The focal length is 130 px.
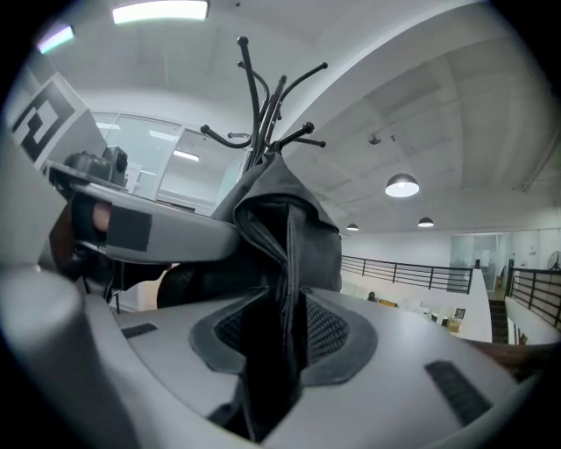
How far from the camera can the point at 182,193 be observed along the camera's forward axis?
3.14 m

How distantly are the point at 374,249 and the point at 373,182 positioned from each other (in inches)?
138.47

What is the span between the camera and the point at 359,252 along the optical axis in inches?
227.82

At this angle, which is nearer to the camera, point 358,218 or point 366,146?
point 366,146

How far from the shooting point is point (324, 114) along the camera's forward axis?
79.5cm

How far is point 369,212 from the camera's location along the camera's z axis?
472.8 centimetres

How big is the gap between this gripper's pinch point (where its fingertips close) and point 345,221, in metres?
5.92

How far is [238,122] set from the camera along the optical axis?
5.019 feet

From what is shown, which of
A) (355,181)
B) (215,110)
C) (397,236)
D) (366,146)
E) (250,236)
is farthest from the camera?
(397,236)

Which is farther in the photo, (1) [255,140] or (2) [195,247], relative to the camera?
(1) [255,140]

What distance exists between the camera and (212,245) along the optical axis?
3.04 inches

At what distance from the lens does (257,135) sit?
0.26 m

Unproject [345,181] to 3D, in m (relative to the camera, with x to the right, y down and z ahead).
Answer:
(1.691, -1.180, 3.429)

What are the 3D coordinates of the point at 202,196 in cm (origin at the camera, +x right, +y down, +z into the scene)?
(-235.9, -75.3, 338.0)

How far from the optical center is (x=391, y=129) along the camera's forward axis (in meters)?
1.60

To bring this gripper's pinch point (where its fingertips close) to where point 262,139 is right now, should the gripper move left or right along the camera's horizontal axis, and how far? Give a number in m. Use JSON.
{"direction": "left", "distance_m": 0.043}

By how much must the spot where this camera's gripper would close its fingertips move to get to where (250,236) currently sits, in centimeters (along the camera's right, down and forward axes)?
(-2.3, -4.2, 0.4)

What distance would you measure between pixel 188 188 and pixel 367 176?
4823mm

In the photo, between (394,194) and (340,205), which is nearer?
(394,194)

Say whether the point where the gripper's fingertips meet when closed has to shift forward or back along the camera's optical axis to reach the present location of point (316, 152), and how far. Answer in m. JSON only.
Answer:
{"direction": "forward", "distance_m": 2.554}

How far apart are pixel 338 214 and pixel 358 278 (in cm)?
324.0

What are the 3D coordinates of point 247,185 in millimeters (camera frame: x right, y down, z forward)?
(-40, -41, 138)

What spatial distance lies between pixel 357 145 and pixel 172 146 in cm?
302.6

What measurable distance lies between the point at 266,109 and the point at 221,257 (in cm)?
39.4

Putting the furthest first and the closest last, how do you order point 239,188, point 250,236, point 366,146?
point 366,146, point 239,188, point 250,236

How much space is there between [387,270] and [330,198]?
3999mm

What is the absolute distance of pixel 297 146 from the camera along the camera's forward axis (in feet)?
3.92
